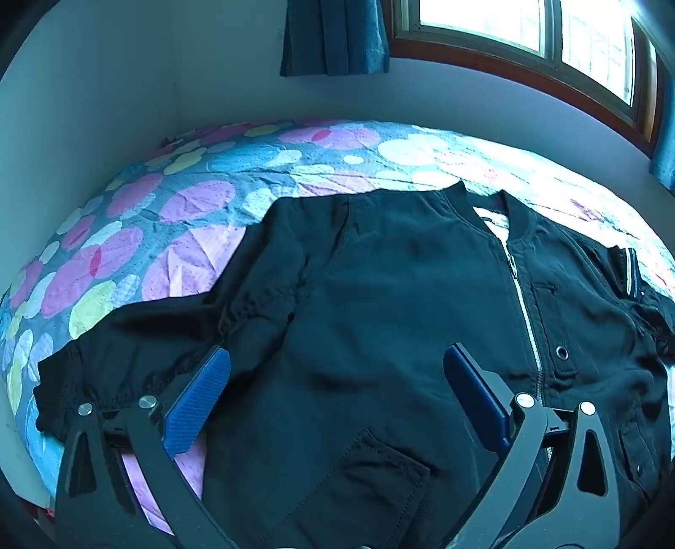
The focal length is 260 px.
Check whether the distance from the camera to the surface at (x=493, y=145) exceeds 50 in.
No.

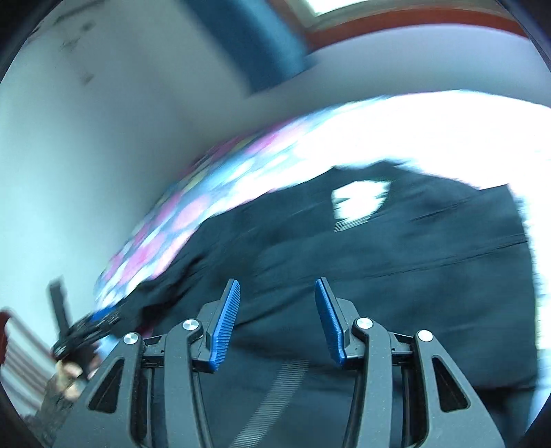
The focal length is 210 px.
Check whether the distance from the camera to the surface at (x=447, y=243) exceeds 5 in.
Yes.

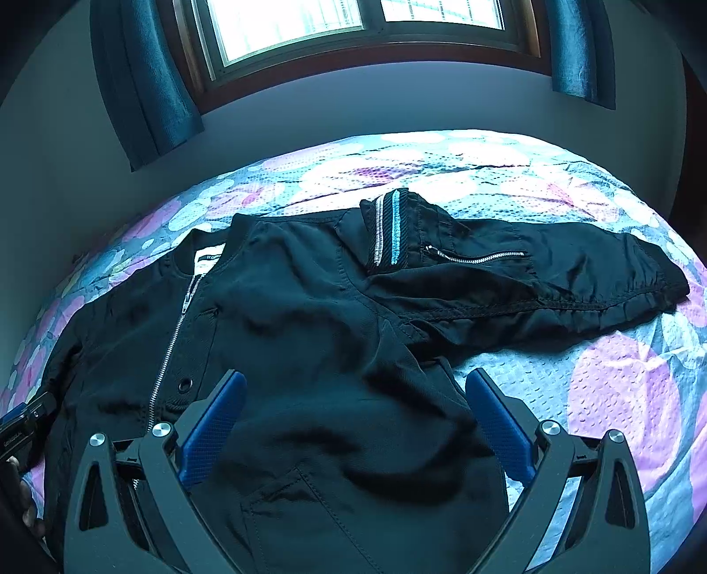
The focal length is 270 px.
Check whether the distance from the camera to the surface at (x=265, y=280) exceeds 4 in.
Yes.

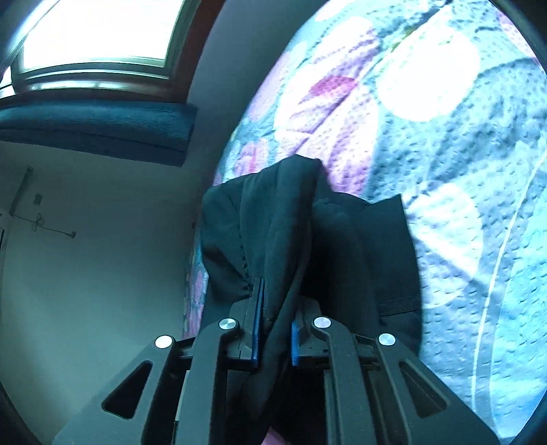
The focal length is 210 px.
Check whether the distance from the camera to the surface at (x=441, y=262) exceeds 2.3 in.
Yes.

